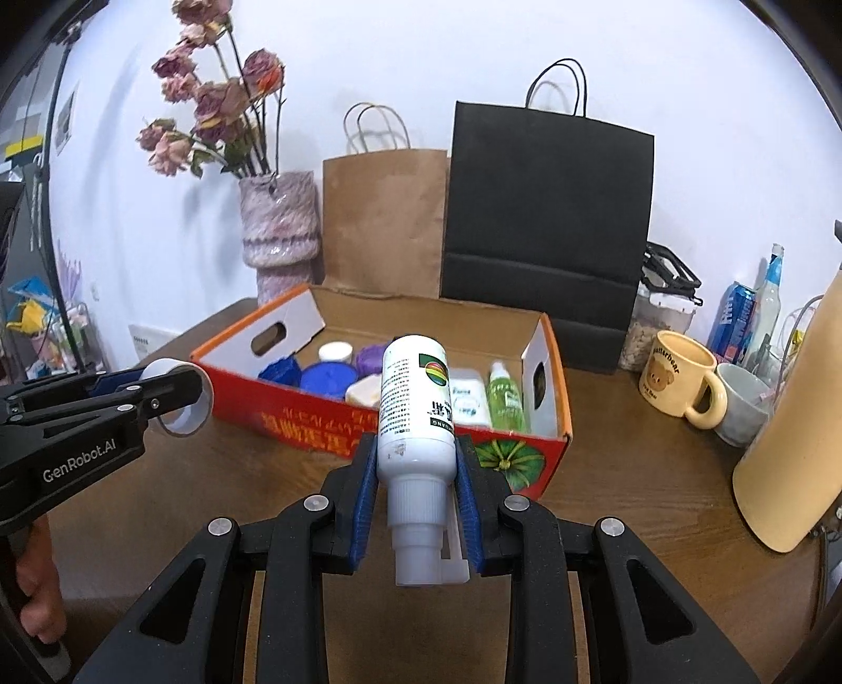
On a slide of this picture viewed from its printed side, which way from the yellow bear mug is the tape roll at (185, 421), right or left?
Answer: left
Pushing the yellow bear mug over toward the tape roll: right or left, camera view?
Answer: left
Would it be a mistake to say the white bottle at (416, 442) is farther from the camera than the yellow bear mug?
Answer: yes
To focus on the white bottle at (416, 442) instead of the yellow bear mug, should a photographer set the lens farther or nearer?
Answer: nearer
